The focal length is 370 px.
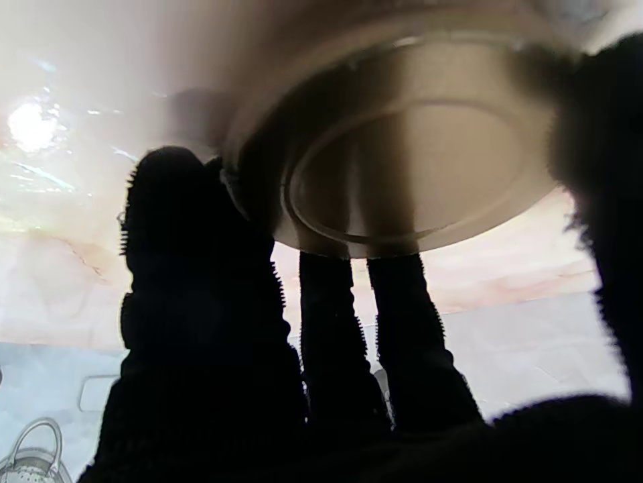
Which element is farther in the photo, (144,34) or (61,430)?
(61,430)

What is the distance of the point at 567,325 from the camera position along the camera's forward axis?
36.7cm

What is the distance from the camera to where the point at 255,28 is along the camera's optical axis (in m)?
0.081

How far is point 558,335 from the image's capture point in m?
0.368

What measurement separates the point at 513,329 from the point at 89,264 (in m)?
0.390

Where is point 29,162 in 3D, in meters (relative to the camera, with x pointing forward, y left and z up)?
(0.115, 0.092, 0.025)

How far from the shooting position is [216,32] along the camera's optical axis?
0.265 feet

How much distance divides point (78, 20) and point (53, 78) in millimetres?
20

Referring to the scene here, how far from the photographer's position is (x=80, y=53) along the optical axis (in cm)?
8.3

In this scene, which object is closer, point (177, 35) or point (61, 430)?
point (177, 35)

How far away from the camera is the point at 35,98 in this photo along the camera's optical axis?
93mm

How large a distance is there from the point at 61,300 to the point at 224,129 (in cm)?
20.6

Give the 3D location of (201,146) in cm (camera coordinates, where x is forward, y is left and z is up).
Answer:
(11.5, 3.8, 3.0)

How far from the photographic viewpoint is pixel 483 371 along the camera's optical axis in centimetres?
38.8

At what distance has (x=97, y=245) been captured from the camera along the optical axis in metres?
0.170

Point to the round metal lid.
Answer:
[404,153]

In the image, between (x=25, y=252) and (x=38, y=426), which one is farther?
(x=38, y=426)
